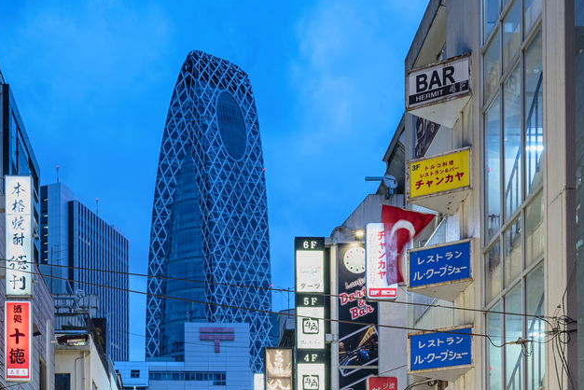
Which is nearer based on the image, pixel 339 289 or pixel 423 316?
pixel 423 316

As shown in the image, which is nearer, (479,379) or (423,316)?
(479,379)

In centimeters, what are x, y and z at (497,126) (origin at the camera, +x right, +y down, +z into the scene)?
(370, -123, 2154)

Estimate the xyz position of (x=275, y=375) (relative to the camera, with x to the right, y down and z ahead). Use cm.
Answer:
(-64, 721, 4632)

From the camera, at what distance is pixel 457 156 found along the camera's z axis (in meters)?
23.3

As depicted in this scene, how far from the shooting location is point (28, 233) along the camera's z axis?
3050cm

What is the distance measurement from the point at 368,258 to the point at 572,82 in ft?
49.2

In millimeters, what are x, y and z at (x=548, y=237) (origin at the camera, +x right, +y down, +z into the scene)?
(3769, 637, 17551)

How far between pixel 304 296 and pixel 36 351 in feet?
31.3

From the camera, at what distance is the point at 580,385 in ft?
53.2

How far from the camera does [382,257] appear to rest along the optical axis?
31.2 m

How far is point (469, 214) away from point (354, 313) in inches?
715

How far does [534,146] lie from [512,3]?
2981 millimetres

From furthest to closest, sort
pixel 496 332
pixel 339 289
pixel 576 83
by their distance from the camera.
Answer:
1. pixel 339 289
2. pixel 496 332
3. pixel 576 83

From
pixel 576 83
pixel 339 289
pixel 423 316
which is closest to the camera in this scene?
pixel 576 83

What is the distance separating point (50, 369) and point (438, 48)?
76.2 feet

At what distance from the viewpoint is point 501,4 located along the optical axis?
70.9ft

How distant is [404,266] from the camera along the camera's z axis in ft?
92.6

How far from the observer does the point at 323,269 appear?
4028 centimetres

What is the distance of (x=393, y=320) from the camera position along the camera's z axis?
35.0 metres

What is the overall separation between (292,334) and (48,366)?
14974 millimetres

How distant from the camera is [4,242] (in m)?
33.2

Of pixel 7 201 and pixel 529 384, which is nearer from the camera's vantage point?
pixel 529 384
